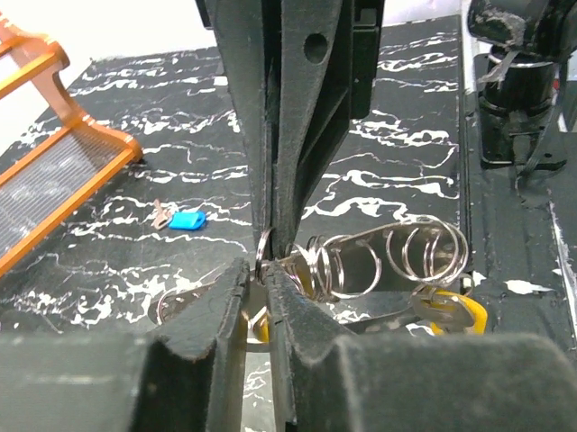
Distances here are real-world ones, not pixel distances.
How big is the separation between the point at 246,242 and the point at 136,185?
195 mm

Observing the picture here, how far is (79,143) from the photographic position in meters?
0.568

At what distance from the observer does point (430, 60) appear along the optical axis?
534 millimetres

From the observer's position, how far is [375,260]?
14.5 centimetres

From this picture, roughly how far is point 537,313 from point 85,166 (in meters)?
0.540

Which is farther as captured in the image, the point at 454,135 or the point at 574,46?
the point at 454,135

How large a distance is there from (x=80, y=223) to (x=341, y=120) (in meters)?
0.405

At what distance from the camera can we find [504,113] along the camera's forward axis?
0.419 meters

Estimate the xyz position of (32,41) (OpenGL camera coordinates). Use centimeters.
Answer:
(-30.0, 20.5, -43.5)

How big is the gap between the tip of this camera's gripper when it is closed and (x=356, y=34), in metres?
0.099

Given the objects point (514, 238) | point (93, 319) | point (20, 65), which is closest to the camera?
point (514, 238)

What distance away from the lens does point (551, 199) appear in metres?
0.351

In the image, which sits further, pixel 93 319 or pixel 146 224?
pixel 146 224

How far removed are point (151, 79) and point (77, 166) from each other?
241mm

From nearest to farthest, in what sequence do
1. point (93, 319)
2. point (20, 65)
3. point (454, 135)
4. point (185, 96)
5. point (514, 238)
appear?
1. point (514, 238)
2. point (93, 319)
3. point (454, 135)
4. point (20, 65)
5. point (185, 96)

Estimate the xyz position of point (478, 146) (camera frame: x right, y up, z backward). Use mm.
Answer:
(195, 72, -414)

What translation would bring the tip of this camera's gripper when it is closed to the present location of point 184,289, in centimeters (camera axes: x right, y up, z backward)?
(-8.8, -5.1, -21.9)

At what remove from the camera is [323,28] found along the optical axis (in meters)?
0.128

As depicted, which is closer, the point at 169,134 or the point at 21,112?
the point at 169,134

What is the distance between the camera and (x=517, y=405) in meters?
0.031

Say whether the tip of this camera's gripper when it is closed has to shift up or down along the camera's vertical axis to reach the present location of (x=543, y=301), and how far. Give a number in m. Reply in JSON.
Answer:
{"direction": "down", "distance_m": 0.045}

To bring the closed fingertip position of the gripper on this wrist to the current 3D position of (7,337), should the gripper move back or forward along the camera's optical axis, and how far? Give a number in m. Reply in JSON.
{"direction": "back", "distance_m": 0.117}

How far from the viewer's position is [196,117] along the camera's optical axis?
22.29 inches

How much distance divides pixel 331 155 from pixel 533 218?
0.256 metres

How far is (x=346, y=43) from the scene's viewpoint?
14.9 cm

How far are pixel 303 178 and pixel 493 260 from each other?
23.8 cm

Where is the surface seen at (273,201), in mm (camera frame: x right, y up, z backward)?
(-6, 6, -150)
